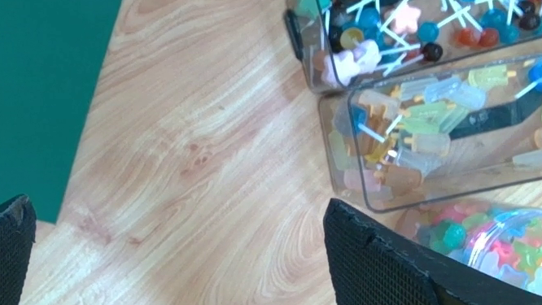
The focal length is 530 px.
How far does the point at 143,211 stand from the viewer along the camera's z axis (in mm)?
366

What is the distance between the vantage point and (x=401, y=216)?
0.409m

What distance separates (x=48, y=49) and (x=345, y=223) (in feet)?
0.917

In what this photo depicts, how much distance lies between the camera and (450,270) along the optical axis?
0.333 feet

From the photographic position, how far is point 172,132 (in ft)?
1.212

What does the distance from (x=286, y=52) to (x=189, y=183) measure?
0.117m

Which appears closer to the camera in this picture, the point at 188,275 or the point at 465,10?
the point at 188,275

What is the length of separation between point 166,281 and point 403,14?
25.2cm

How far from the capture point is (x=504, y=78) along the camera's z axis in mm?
425

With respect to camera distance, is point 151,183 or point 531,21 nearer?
point 151,183

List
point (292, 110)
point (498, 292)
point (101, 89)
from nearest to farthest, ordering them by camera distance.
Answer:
point (498, 292) → point (101, 89) → point (292, 110)

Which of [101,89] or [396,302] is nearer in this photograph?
[396,302]

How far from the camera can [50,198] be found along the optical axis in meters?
0.345

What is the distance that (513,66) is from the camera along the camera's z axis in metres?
0.426

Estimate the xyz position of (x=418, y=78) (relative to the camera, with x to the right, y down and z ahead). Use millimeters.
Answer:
(102, -53, 397)

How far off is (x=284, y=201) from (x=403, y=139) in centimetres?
9.4

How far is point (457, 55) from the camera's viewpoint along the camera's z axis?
0.410 metres

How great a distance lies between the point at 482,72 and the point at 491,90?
0.051 feet

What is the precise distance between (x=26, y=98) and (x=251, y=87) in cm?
15.7

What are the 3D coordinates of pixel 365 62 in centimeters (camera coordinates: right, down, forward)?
(6.1, -6.1, 36.9)

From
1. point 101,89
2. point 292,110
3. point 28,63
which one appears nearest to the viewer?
point 28,63

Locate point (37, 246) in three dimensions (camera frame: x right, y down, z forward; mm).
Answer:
(-163, 66, 350)

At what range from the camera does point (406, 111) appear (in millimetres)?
393
